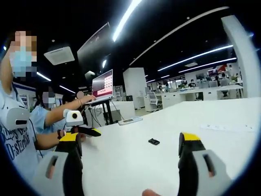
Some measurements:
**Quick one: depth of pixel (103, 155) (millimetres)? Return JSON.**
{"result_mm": 222}

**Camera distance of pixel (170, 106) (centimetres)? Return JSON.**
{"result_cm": 76.3}

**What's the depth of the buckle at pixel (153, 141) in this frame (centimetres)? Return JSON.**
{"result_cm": 25.8}

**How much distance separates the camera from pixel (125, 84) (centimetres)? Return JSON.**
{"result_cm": 520.8}

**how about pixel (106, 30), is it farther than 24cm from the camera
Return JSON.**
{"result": true}

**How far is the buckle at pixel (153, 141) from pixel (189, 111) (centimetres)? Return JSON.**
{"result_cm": 38.7}

